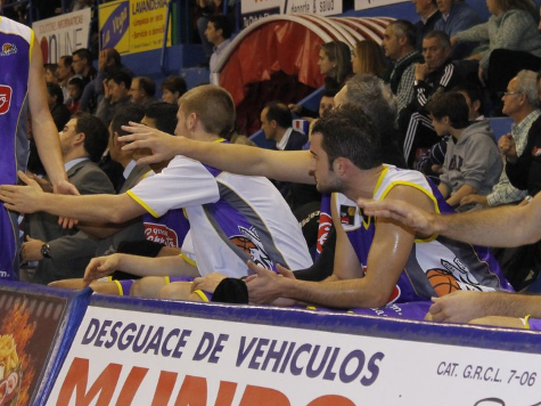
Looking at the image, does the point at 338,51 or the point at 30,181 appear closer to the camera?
the point at 30,181

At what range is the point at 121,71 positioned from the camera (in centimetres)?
1290

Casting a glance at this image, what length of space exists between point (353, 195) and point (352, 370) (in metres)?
1.73

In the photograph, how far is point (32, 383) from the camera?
3790mm

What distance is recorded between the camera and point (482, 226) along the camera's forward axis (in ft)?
13.0

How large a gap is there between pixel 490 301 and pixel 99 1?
1474 centimetres

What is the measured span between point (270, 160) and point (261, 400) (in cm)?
226

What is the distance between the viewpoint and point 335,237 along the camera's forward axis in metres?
4.99

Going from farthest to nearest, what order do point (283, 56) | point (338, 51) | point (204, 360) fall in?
1. point (283, 56)
2. point (338, 51)
3. point (204, 360)

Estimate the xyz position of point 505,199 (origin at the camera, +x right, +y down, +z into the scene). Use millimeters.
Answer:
(1636, -27, 7371)

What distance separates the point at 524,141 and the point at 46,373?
4661 mm

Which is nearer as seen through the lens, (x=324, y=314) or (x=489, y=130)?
(x=324, y=314)

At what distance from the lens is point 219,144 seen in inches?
194

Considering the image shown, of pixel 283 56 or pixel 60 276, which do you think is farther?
pixel 283 56

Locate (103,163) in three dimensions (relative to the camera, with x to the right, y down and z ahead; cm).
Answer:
(-163, -38, 1003)

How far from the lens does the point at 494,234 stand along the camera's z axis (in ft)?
13.0

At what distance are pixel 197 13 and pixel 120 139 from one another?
10584 millimetres

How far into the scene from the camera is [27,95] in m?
5.32

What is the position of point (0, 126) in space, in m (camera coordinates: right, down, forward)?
(-1.37, -0.39, 5.19)

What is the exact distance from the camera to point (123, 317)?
11.8 ft

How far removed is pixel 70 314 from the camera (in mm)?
3799

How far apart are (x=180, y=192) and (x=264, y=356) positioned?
2150 millimetres

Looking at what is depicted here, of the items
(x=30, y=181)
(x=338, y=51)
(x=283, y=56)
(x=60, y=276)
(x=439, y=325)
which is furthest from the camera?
(x=283, y=56)
